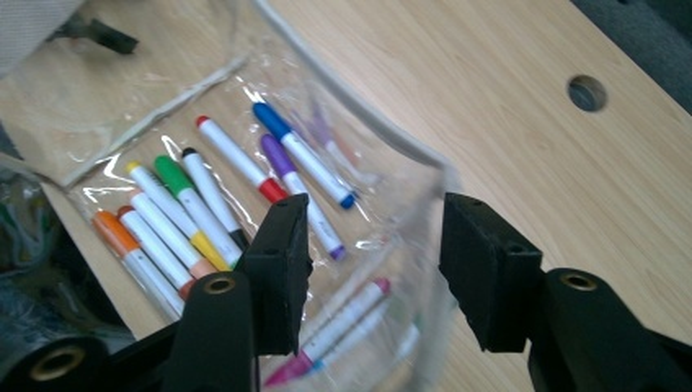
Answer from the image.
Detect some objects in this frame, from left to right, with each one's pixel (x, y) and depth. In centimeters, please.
clear plastic pouch: [77, 111], 32.9 cm
orange marker: [108, 226], 29.2 cm
yellow marker: [150, 185], 30.5 cm
green marker: [167, 169], 30.6 cm
red marker: [206, 126], 32.6 cm
blue marker: [284, 134], 33.0 cm
magenta marker: [322, 342], 28.5 cm
purple marker: [325, 232], 30.8 cm
blue marker: [374, 319], 29.6 cm

